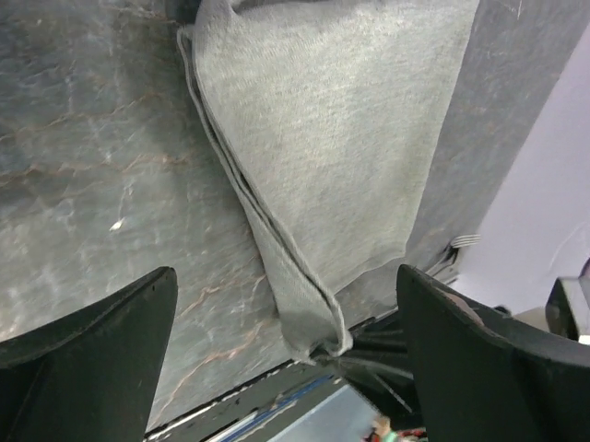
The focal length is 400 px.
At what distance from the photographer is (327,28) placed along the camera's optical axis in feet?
0.629

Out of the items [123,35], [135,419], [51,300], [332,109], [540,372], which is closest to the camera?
[540,372]

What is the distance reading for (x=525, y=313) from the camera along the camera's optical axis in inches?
10.28

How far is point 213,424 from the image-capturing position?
1.068 feet

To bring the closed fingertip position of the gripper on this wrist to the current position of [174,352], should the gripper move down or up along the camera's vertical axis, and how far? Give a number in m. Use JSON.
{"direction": "down", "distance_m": 0.062}

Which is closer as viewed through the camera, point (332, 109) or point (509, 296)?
point (332, 109)

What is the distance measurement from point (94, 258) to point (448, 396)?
0.146 metres

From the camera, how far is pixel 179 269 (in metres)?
0.211

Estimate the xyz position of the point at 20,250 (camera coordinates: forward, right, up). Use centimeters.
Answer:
(14.5, -10.2, -1.1)

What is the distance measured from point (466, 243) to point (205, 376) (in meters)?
0.538

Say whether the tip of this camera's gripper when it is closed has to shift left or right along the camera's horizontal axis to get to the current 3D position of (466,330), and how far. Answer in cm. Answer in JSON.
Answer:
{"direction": "right", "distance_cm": 4.3}

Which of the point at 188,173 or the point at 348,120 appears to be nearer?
the point at 188,173

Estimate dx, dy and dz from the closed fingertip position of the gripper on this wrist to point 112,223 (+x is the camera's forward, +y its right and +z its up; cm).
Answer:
(2.0, -7.4, 1.8)

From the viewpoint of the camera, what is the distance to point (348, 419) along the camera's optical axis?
69.0 cm

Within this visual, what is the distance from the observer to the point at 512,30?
0.408m

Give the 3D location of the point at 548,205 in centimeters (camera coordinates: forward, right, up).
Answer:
(72.0, 45.6, 2.7)

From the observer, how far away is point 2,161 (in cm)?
12.7

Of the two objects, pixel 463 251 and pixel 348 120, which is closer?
pixel 348 120

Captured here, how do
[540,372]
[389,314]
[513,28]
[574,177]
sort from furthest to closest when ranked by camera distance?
[574,177] → [389,314] → [513,28] → [540,372]

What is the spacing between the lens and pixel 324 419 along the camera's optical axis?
575mm

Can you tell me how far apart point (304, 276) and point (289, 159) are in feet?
0.225

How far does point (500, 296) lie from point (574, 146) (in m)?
0.302

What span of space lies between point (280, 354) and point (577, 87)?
0.687 m

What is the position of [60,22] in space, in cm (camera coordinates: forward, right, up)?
(12.2, -7.3, 6.2)

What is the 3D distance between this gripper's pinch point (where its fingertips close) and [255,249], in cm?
10.8

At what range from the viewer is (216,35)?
0.151m

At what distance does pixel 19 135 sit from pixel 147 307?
0.071 m
